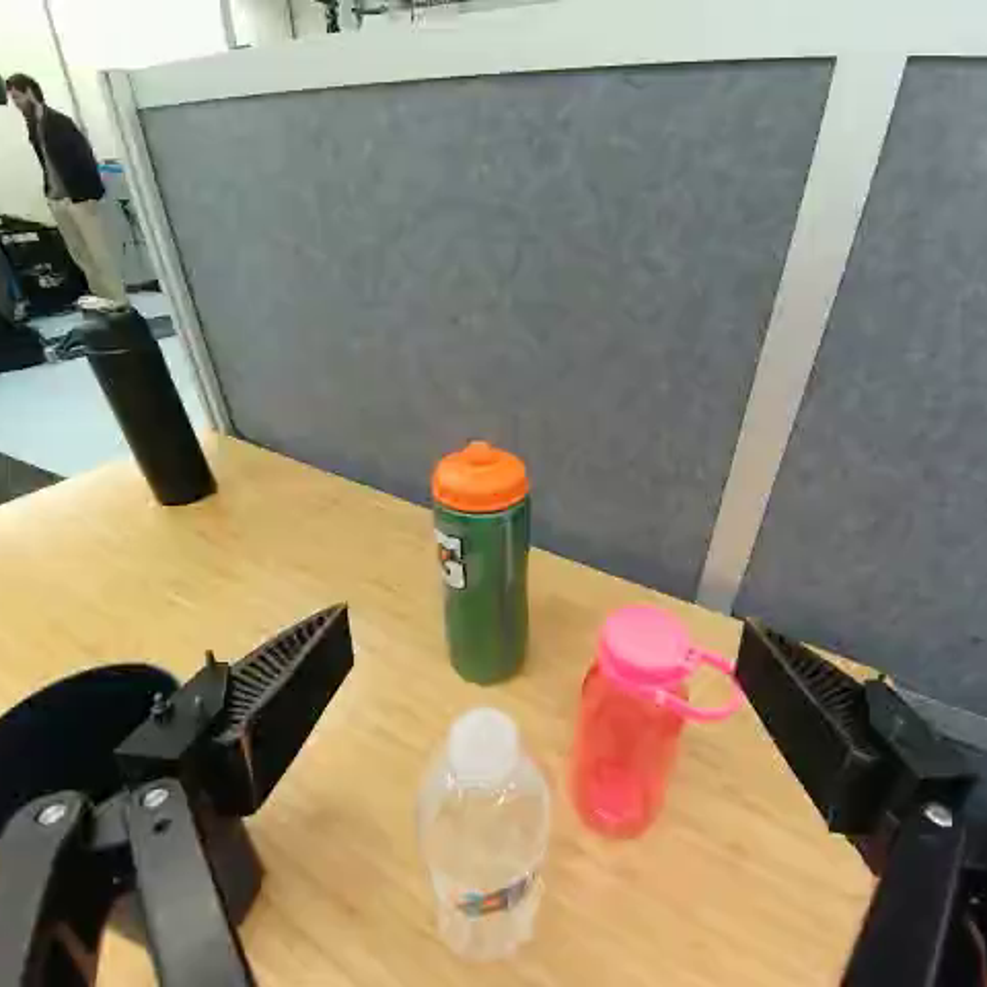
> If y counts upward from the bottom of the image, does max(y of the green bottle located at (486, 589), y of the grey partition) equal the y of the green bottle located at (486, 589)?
no
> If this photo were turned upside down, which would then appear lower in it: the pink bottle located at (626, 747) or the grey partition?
the grey partition
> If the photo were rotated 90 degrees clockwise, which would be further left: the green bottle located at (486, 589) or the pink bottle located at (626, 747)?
the pink bottle
